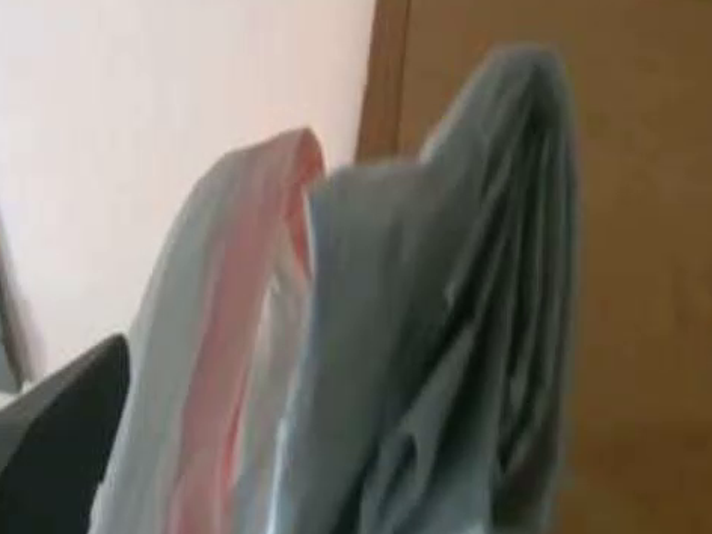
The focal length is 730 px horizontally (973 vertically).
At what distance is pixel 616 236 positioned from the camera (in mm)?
241

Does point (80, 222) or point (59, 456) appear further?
point (80, 222)

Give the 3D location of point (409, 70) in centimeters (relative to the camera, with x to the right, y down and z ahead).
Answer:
(2.0, -5.3, 26.5)

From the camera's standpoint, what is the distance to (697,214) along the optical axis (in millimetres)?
252

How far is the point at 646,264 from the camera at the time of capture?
0.773ft

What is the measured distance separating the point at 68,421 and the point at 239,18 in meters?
0.304

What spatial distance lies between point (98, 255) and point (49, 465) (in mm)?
433

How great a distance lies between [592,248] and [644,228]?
23 mm

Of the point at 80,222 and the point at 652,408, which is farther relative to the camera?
the point at 80,222

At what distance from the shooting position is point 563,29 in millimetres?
294

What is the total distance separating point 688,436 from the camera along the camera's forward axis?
0.206 meters

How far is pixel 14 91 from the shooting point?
1.436 feet

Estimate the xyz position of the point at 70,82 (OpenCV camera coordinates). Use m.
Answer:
(-0.164, -0.080, 0.427)

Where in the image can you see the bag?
[400, 395]

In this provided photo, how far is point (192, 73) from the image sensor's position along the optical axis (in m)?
0.412

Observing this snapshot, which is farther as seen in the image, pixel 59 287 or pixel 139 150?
pixel 59 287

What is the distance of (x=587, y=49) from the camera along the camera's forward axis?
0.950ft

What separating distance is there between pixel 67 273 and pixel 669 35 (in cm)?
41.0
